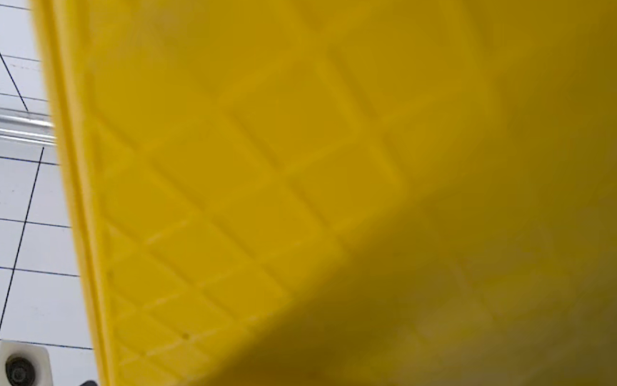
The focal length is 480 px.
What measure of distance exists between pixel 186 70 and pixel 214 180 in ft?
0.04

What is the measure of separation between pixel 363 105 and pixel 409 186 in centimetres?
1.0

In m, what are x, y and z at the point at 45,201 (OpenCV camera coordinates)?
(-0.350, 0.010, 0.591)

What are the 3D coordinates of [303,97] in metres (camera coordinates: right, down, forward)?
(-0.001, -0.008, 0.043)

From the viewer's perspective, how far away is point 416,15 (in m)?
0.04

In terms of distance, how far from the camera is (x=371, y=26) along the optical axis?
40 mm

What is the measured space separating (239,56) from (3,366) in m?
0.26

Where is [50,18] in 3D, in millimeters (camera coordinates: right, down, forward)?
(-22, -14, 39)

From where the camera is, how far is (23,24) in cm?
46.6

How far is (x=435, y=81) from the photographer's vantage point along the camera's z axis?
4.3 centimetres

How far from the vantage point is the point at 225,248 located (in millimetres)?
56

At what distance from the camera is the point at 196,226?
53 mm

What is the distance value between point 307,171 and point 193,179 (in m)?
0.01

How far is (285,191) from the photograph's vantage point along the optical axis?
0.163 feet

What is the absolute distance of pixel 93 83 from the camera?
0.04 metres

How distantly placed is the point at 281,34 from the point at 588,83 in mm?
26

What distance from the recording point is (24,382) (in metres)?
0.24
